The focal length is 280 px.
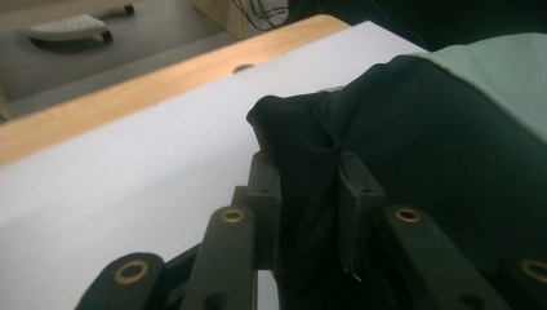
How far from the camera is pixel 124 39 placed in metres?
1.575

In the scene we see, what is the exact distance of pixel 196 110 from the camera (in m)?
0.333

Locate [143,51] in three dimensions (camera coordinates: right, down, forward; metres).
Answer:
(-0.709, -0.564, 1.511)

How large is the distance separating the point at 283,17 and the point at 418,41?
1.189m

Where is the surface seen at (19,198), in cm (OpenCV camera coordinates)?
(-22.9, 3.9, 25.0)

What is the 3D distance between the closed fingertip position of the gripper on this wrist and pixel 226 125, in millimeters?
218

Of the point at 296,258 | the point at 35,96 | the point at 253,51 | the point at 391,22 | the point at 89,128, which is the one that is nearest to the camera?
the point at 296,258

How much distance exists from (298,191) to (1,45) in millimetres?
2088

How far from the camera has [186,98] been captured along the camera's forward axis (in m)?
0.346

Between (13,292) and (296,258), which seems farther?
(13,292)

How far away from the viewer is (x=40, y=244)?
22.4 cm

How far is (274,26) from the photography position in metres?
1.679

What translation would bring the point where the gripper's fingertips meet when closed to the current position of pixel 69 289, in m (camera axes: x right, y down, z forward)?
(-0.161, 0.092, 0.091)

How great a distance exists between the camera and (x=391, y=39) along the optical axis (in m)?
0.462

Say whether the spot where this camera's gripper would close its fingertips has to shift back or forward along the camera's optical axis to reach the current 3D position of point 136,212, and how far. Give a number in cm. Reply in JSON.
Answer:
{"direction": "forward", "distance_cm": 13.2}

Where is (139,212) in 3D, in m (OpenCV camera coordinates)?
(-0.119, 0.051, 0.246)

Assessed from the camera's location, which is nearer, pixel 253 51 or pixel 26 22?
pixel 253 51

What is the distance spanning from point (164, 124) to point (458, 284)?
31.4 centimetres

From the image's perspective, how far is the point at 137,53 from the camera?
1491 mm

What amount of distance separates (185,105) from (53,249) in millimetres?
191

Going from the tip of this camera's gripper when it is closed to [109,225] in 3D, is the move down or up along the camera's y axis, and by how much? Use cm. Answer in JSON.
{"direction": "down", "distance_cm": 5.2}

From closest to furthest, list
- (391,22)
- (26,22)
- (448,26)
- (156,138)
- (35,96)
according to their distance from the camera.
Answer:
(156,138)
(448,26)
(391,22)
(26,22)
(35,96)

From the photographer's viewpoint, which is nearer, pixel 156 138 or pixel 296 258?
pixel 296 258

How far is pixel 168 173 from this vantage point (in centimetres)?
27.3

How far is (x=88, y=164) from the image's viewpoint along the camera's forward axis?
0.908ft

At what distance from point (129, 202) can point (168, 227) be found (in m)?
0.047

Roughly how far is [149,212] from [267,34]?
0.379 metres
